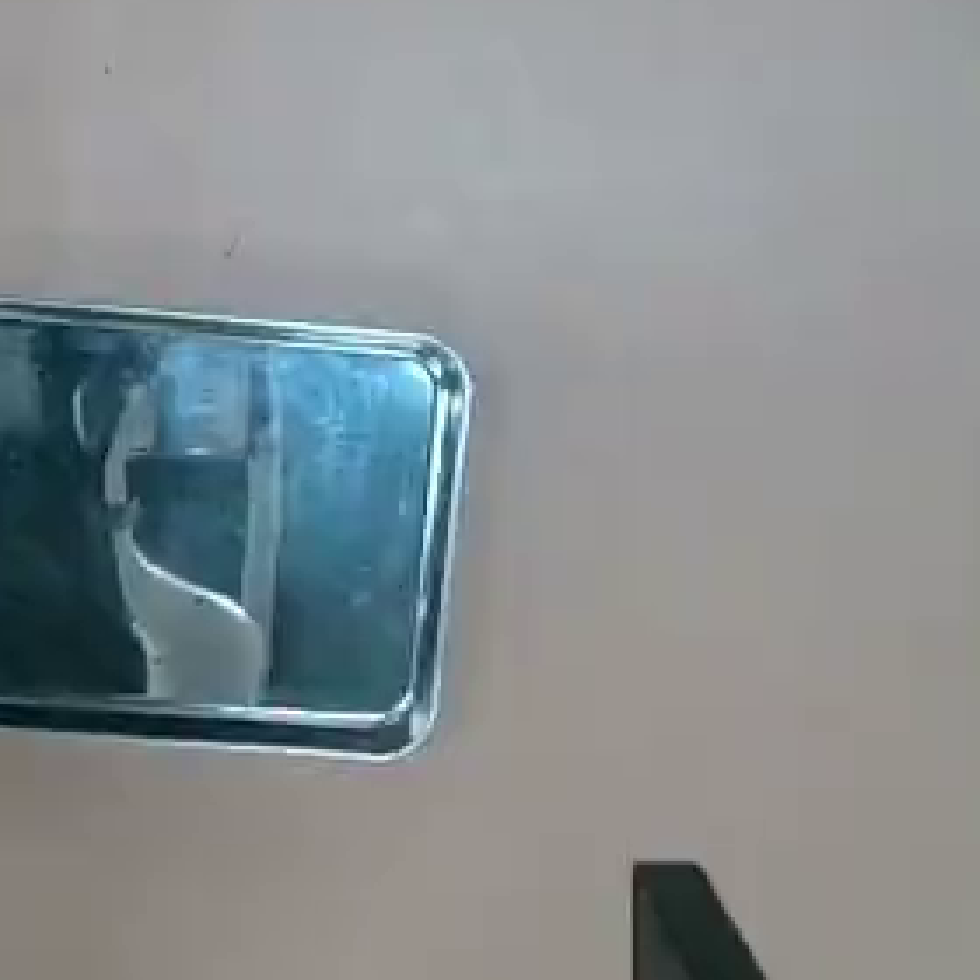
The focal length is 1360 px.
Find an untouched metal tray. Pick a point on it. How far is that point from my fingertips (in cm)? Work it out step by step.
Where the fingertips would meet: at (245, 876), depth: about 15.6 cm
Untouched metal tray: at (176, 530), depth: about 64.1 cm
Ahead = object depth - fingertip depth = 64.1 - 15.6 = 48.5 cm
Right of the fingertips: about -5.9 cm
Down from the fingertips: about 0.6 cm
Total distance = sqrt(ahead^2 + right^2 + down^2) = sqrt(48.5^2 + (-5.9)^2 + 0.6^2) = 48.9 cm
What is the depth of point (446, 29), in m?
0.631
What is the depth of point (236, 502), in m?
0.641
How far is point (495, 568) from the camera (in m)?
0.657
